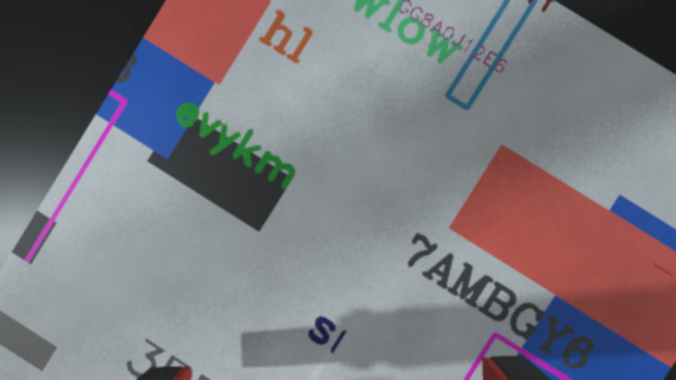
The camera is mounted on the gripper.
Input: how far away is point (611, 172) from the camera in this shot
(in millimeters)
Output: I'd say 132 mm.
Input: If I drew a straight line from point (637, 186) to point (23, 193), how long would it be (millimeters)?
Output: About 209 mm apart.
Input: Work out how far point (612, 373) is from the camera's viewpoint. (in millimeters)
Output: 132 mm or so.
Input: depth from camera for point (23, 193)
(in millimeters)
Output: 136 mm, roughly.
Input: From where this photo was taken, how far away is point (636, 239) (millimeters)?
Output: 132 mm from the camera.
